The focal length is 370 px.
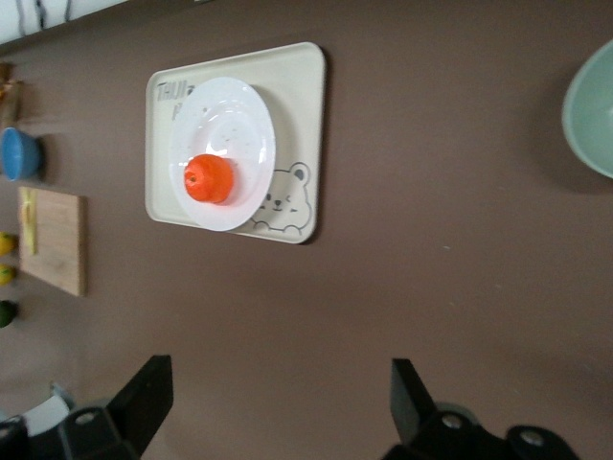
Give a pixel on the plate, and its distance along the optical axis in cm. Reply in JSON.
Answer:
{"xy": [230, 126], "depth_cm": 56.9}

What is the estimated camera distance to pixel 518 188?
0.369 metres

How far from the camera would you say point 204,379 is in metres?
0.655

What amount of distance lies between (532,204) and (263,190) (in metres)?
0.340

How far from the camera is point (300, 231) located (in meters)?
0.515

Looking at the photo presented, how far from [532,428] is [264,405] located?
54.5cm

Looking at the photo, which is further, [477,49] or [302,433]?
[302,433]

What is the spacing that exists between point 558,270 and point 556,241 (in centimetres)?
2.8

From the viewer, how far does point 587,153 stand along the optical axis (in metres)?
0.319

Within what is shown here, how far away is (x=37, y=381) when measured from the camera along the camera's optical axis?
1088mm

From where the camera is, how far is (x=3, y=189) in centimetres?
111.3

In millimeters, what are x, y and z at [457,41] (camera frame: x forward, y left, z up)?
(391, -158, 202)

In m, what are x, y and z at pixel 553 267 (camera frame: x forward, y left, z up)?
(0.357, -0.237, -0.035)

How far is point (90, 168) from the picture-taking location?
829mm

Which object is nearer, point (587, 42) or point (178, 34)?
point (587, 42)

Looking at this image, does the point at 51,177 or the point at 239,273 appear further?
the point at 51,177

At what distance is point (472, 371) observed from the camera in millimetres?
404

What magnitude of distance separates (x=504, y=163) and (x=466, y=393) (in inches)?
9.96

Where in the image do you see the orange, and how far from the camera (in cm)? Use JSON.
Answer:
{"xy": [210, 178], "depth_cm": 54.1}
